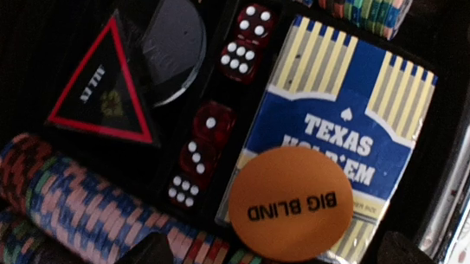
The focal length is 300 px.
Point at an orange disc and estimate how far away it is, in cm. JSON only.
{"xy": [291, 201], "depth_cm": 10.8}
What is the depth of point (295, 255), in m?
0.107
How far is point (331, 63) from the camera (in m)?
0.111
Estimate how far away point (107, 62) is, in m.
0.117
